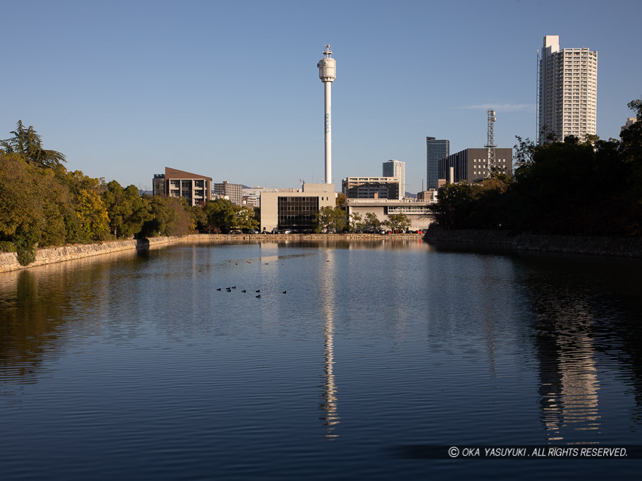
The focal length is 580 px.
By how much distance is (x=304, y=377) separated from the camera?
40.6 feet

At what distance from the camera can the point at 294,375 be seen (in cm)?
1252

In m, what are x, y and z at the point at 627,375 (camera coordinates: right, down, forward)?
(6.35, 2.81, 12.26)

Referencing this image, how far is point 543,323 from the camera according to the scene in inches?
746

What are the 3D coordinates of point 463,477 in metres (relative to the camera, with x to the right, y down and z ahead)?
(1.85, 3.08, 7.63)

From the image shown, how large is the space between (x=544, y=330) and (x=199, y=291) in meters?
17.4

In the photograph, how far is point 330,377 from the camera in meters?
12.4

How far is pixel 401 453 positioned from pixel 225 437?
2628 mm

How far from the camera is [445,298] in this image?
2607 centimetres

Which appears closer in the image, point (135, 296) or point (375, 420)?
point (375, 420)

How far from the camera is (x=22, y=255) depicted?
42.8m

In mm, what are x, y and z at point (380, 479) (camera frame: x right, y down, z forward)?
(759, 3067, 7510)

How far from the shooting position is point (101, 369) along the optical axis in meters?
13.1

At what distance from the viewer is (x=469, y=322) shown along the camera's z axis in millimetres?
19400

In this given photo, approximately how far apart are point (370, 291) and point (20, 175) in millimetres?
24283

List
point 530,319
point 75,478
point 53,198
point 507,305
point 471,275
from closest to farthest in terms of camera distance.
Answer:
1. point 75,478
2. point 530,319
3. point 507,305
4. point 471,275
5. point 53,198

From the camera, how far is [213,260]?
5721 cm

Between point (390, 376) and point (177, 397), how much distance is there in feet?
14.5

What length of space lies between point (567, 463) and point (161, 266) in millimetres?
42855

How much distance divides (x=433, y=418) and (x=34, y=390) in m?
7.69

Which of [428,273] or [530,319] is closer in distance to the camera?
[530,319]

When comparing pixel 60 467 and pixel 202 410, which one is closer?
pixel 60 467

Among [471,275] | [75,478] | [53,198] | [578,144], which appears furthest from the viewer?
[578,144]
